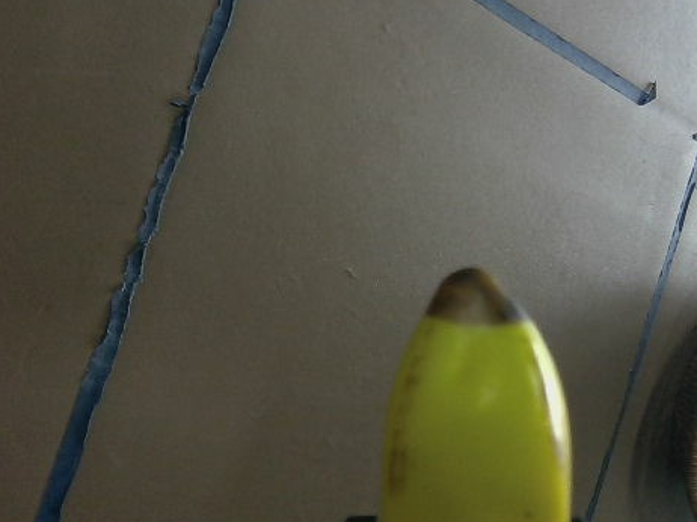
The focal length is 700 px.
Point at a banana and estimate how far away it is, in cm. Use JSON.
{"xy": [477, 430], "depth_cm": 12.8}
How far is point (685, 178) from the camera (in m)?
0.54
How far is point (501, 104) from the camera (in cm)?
40.5
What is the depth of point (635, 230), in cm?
50.8
